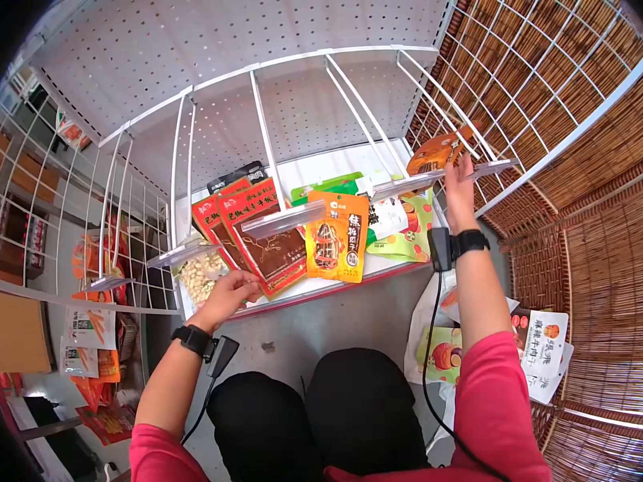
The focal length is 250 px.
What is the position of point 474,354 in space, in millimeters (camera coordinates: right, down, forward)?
(190, 143, 243)

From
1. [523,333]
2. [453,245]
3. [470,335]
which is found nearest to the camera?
[470,335]

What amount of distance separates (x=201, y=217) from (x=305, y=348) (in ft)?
1.483

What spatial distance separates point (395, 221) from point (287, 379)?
54.0 cm

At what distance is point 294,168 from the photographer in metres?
0.626

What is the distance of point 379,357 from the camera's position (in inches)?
14.36

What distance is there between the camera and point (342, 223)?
530 mm

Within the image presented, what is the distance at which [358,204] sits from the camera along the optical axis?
54.5 centimetres

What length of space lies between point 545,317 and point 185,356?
2.568 feet

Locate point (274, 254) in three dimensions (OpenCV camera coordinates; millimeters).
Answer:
(-102, 28, 526)

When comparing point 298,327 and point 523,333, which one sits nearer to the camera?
point 523,333

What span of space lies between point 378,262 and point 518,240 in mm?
507

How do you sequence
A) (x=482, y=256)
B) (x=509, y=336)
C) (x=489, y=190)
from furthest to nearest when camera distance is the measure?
(x=489, y=190)
(x=482, y=256)
(x=509, y=336)

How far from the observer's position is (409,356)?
62.7 cm

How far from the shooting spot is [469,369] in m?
0.232

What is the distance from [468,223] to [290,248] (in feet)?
1.188

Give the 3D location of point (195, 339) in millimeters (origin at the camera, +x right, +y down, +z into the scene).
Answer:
(-184, 139, 304)

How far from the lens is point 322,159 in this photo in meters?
0.632

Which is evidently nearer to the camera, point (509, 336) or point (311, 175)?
point (509, 336)

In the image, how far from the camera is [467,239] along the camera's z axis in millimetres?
333

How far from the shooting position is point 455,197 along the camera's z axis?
13.75 inches

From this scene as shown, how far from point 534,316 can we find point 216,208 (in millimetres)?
835
